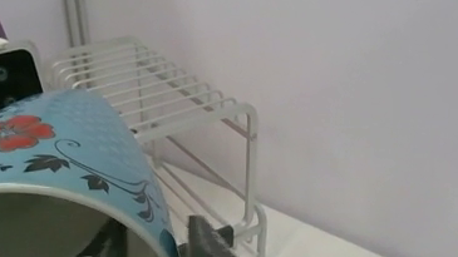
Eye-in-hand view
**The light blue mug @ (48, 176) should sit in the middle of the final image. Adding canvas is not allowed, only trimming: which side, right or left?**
right

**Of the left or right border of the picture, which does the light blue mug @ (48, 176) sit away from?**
right

